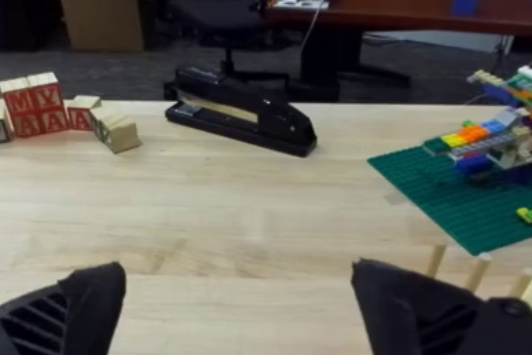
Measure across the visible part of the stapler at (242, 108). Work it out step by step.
Real span ~ 5.9 cm
Endpoints: (235, 137), (249, 84)
Span in the image = sqrt((249 - 235)**2 + (137 - 84)**2) = 55 px
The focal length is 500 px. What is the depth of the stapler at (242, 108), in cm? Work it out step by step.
Distance from the camera = focal length * real span / span in the image = 500 * 5.9 / 55 = 53.6 cm
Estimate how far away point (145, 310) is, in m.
0.377
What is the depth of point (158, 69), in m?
2.889
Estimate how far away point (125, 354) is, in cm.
34.7
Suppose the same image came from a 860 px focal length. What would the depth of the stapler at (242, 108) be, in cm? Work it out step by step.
Distance from the camera = focal length * real span / span in the image = 860 * 5.9 / 55 = 92.3 cm
